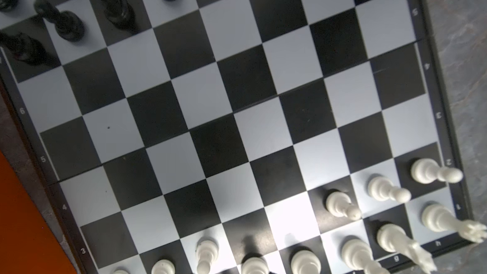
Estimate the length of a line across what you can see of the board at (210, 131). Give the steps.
Physical span ≈ 27.8 cm
Edge pixels: (39, 170), (441, 80)
Apparent span = √((441 − 39)² + (170 − 80)²) = 412 px
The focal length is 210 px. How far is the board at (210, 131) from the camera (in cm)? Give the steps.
Distance from the camera = focal length × physical span / apparent span = 210 × 27.8 / 412 = 14.2 cm
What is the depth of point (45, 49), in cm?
13.4
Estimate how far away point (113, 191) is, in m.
0.14
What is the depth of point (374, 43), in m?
0.14
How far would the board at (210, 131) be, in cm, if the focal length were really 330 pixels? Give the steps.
Distance from the camera = focal length × physical span / apparent span = 330 × 27.8 / 412 = 22.3 cm
